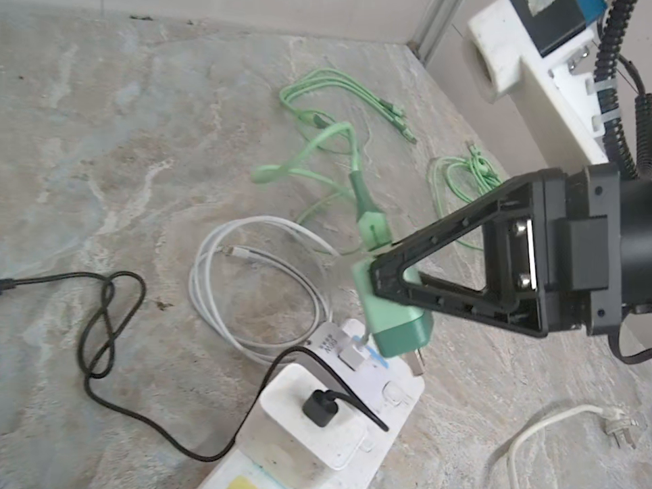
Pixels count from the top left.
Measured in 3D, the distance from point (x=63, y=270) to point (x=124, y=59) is 0.219 m.
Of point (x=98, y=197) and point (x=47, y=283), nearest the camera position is point (x=47, y=283).
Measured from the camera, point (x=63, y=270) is 0.330 m away.
